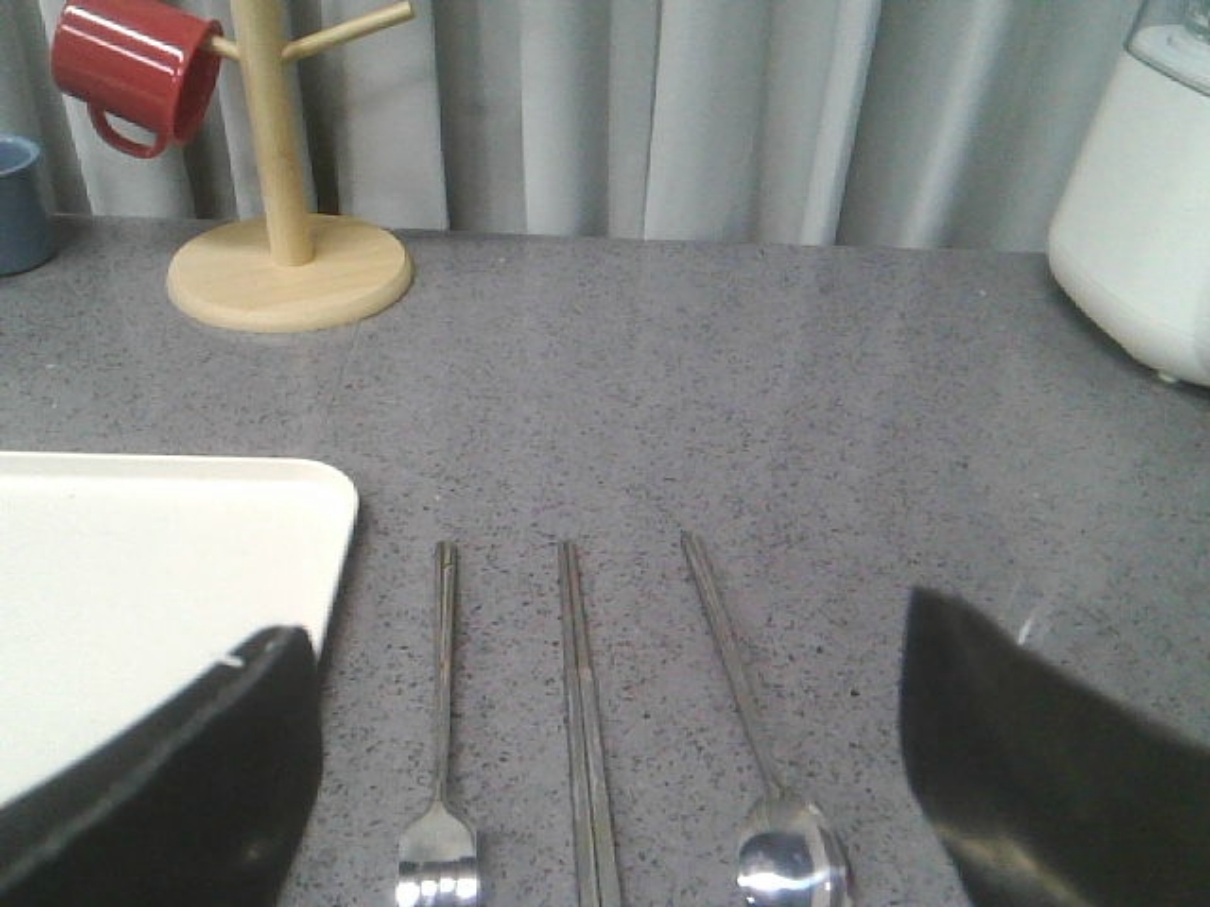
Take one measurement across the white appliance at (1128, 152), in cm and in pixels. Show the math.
Real size: about 17.9 cm
Endpoints: (1128, 42), (1128, 350)
Size in the image = 350 - 42 = 308 px
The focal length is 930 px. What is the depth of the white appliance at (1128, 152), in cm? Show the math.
Distance from the camera = focal length * real size / size in the image = 930 * 17.9 / 308 = 54.0 cm
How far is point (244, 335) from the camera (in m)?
0.546
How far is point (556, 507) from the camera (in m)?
0.440
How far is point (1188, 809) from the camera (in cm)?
7.0
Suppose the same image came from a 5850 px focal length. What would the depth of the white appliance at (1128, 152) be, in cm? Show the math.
Distance from the camera = focal length * real size / size in the image = 5850 * 17.9 / 308 = 340.0 cm
